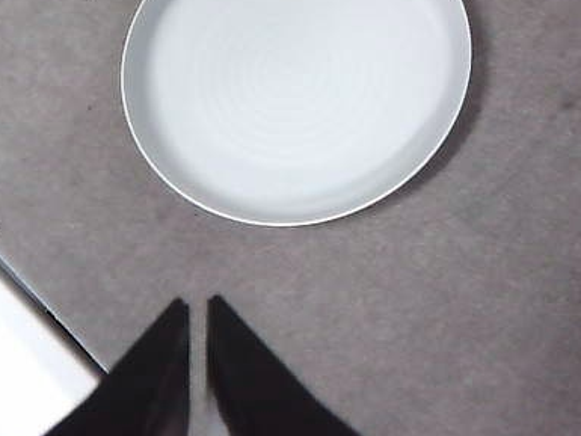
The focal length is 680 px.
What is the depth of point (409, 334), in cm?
32.4
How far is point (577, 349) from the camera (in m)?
0.303
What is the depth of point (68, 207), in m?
0.391
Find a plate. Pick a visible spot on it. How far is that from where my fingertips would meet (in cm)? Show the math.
Where the fingertips would meet: at (200, 319), depth ≈ 12.3 cm
Plate: at (298, 52), depth ≈ 37.8 cm
Forward = object depth - fingertip depth = 37.8 - 12.3 = 25.5 cm
Right of the fingertips ≈ 5.6 cm
Down from the fingertips ≈ -8.8 cm
Distance = √(forward² + right² + down²) = √(25.5² + 5.6² + (-8.8)²) = 27.6 cm
